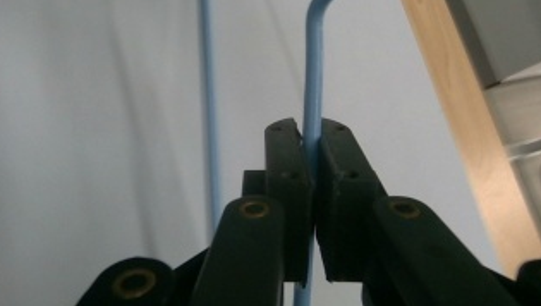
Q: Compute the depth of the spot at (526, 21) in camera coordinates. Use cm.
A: about 129.4 cm
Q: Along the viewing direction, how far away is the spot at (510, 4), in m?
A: about 1.323 m
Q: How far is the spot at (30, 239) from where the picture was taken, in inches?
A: about 5.3 in
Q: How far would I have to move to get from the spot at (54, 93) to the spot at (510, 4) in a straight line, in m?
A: about 1.603 m
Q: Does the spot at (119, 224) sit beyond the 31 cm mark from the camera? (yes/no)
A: no
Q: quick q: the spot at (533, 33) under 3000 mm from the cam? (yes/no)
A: yes
